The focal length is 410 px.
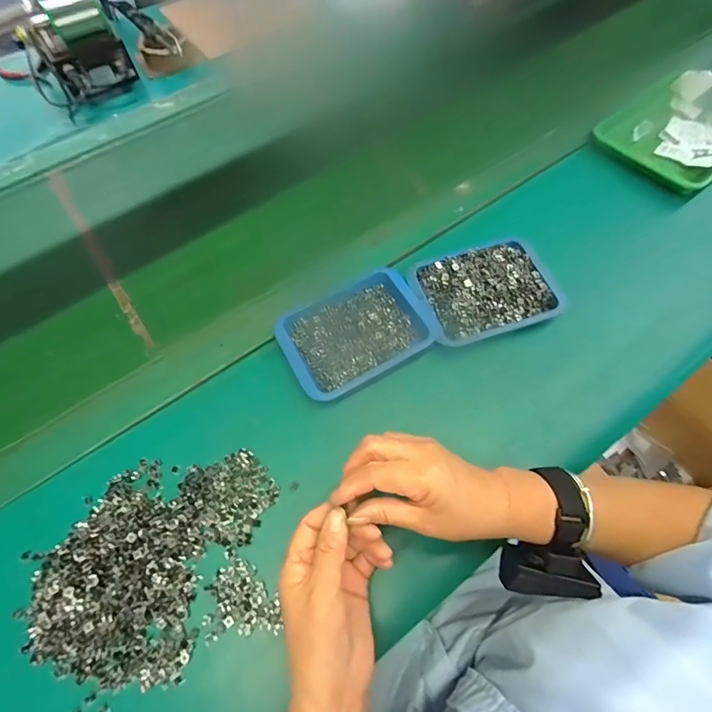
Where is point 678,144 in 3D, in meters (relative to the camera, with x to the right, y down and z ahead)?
(0.466, -0.308, 0.577)

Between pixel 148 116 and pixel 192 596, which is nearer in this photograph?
pixel 192 596

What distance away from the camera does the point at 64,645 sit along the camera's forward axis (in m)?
0.351

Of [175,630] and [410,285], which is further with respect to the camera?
[410,285]

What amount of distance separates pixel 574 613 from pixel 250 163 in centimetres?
93.6

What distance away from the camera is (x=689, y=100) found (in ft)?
1.972

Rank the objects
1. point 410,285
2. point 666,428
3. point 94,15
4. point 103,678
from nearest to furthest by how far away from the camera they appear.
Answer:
point 103,678, point 410,285, point 94,15, point 666,428

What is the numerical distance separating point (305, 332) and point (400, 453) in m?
0.205

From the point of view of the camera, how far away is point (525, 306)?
1.467ft

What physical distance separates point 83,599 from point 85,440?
0.548ft

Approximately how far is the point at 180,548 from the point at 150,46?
807 millimetres

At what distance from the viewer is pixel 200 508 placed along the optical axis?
0.396m

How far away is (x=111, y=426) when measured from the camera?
0.475 meters

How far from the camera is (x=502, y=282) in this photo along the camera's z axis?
454mm

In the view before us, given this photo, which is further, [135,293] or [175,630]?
[135,293]

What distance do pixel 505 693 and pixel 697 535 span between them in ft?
0.582

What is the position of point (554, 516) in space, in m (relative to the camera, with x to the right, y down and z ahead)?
(0.151, 0.120, 0.321)

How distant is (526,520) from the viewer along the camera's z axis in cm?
31.9

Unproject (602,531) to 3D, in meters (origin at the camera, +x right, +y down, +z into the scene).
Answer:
(0.198, 0.140, 0.339)

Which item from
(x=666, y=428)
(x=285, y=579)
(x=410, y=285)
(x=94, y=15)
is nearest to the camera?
(x=285, y=579)

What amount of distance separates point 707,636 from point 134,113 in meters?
0.887

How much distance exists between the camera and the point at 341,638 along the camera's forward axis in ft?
0.951

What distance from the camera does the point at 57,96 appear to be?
0.716 meters
